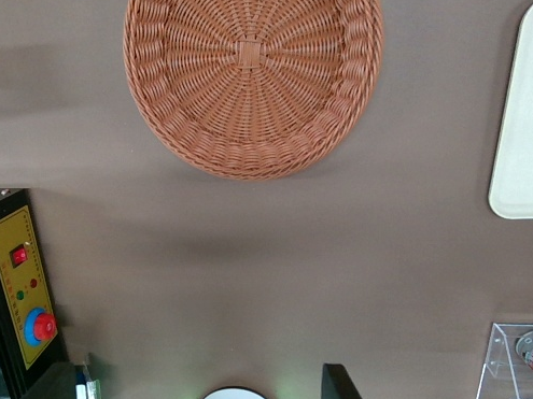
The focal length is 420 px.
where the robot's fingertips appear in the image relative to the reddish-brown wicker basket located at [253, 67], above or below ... below
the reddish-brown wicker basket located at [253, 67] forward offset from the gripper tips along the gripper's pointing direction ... 39.4 cm
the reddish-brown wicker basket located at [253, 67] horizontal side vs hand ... right
